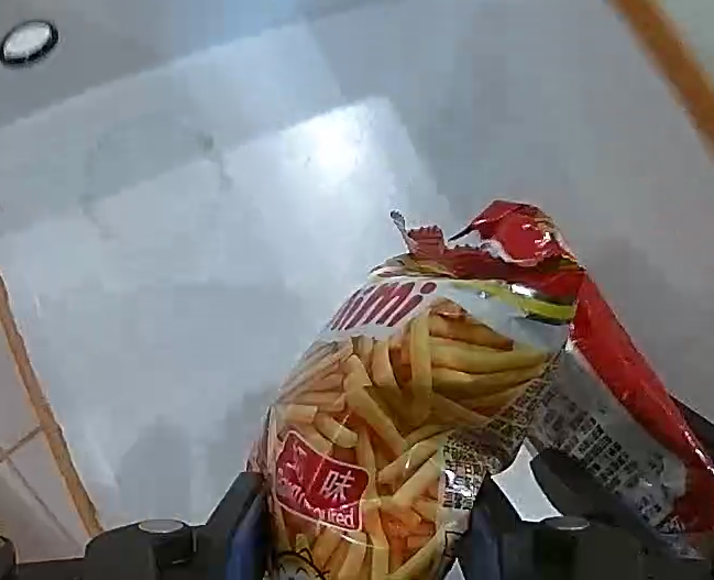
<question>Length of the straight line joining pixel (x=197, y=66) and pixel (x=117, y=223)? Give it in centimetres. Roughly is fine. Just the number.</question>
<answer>7</answer>
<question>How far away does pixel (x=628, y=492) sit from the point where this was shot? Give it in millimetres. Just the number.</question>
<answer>167</answer>
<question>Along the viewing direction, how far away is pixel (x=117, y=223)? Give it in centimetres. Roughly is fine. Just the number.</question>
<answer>30</answer>
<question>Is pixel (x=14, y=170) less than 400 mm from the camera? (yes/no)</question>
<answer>Yes</answer>
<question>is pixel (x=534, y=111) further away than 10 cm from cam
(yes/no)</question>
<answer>Yes</answer>
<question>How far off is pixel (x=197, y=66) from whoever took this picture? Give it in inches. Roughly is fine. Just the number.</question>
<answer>13</answer>
